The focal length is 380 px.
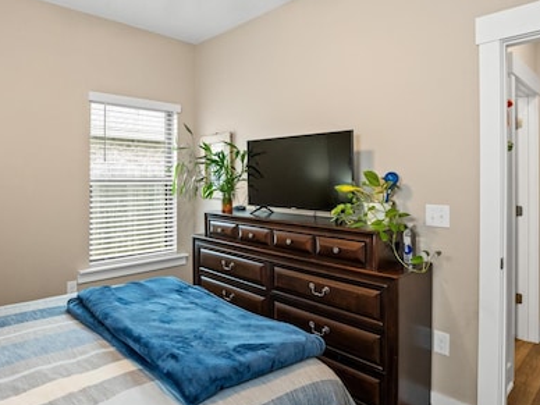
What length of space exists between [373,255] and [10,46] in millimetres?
2926

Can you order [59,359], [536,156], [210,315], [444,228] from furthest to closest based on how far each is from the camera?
[536,156] > [444,228] > [210,315] > [59,359]

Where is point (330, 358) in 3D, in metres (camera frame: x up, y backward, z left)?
(-0.89, -2.29, -0.33)

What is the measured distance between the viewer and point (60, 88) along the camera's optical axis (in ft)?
9.26

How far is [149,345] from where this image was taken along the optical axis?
1362 millimetres

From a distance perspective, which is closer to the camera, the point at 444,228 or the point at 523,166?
the point at 444,228

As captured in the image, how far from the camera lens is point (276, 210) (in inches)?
125

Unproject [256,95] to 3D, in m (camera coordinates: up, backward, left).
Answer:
(0.95, -3.29, 0.14)

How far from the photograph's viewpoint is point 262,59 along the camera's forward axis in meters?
3.22

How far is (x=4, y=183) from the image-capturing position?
2.57m

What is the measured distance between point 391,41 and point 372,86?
0.30 metres

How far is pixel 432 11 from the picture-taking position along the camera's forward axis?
91.6 inches

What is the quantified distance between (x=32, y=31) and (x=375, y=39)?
2543 mm

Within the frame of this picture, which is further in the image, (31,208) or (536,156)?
(536,156)

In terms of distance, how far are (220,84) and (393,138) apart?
5.94 feet

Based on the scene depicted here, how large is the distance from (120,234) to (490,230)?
2794 mm

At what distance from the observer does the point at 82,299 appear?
1.83 meters

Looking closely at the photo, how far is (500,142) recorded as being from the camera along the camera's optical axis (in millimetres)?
2126

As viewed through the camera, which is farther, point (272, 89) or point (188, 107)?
point (188, 107)

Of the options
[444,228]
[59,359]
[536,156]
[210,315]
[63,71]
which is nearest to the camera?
[59,359]

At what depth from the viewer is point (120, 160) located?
130 inches

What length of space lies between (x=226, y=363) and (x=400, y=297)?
113cm

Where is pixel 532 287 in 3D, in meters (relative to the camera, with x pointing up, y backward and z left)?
(-0.68, -3.47, -2.10)
